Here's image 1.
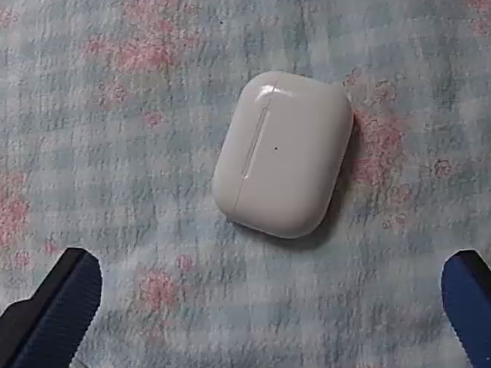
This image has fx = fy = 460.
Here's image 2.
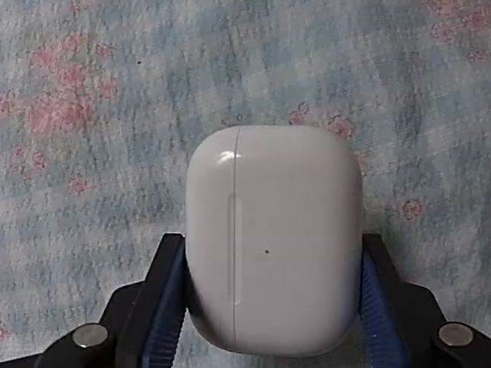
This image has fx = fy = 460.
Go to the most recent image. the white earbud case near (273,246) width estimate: 42mm
